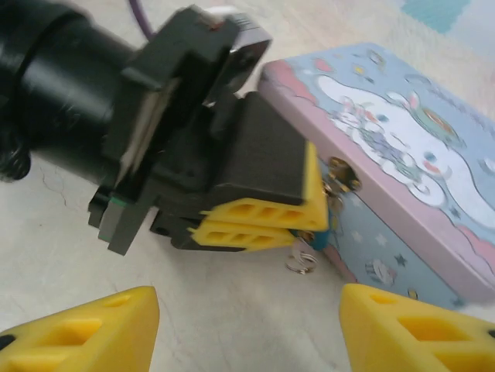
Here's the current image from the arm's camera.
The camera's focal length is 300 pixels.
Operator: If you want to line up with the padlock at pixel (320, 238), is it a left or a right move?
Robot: right
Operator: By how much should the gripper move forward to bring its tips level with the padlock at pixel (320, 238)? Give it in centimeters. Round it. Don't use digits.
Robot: five centimetres
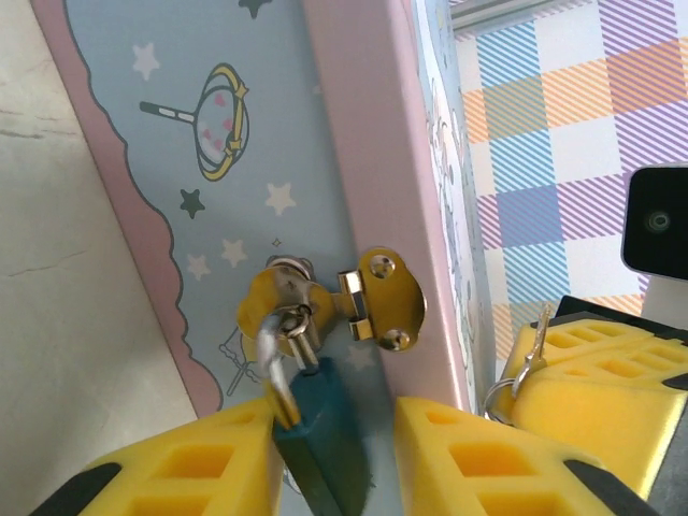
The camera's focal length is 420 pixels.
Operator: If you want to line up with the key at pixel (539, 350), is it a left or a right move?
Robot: right
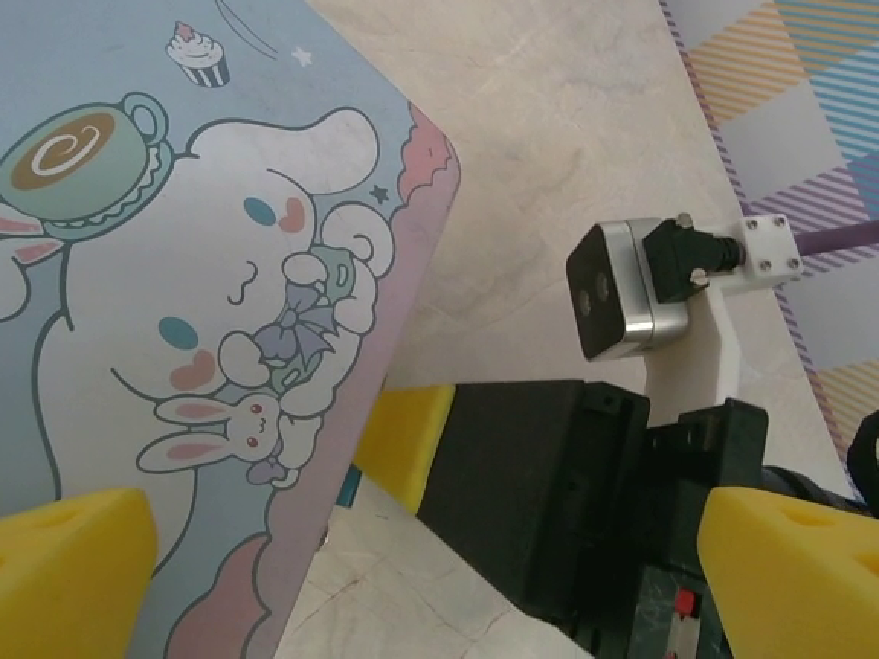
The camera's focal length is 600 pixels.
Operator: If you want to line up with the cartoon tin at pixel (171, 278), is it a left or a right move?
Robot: left
